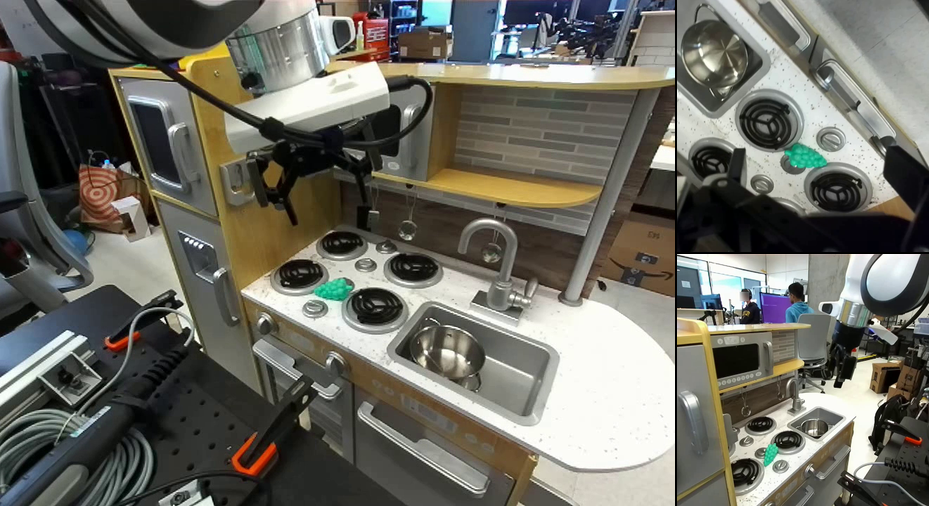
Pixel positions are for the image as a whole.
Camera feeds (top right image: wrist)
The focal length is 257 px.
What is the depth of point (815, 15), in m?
0.965
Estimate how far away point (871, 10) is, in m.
0.917
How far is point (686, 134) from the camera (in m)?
0.563
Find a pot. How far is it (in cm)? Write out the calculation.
Location: (714, 52)
Edges: (685, 31), (742, 78)
Apparent size = √((742 - 685)² + (78 - 31)²) = 74 px
Actual size ≈ 12.7 cm
Depth = focal length × actual size / apparent size = 257 × 12.7 / 74 = 44.1 cm
